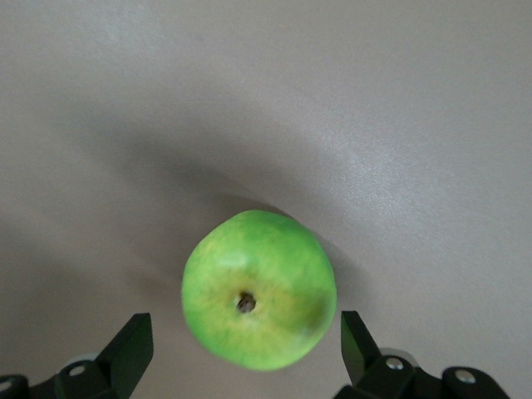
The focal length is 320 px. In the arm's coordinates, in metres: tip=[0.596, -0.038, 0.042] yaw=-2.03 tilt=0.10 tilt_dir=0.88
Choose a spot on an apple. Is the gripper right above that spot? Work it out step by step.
Apple: at (259, 287)
Spot straight below the gripper: (246, 317)
Error right in the picture: about 0.009 m
Error up in the picture: about 0.023 m
Picture right, in the arm's axes = (cos(yaw), sin(yaw)) = (cos(-2.03), sin(-2.03)) = (-0.443, -0.896)
Picture up, in the arm's axes = (-sin(yaw), cos(yaw)) = (0.896, -0.443)
Move = error right * picture right + error up * picture up = 0.009 * (-0.443, -0.896) + 0.023 * (0.896, -0.443) = (0.017, -0.018) m
New position = tip + move = (0.596, -0.038) + (0.017, -0.018) = (0.613, -0.056) m
Distance to move = sqrt(0.017^2 + (-0.018)^2) = 0.025 m
Lined up (within 0.02 m)? 0.025 >= 0.02, so no
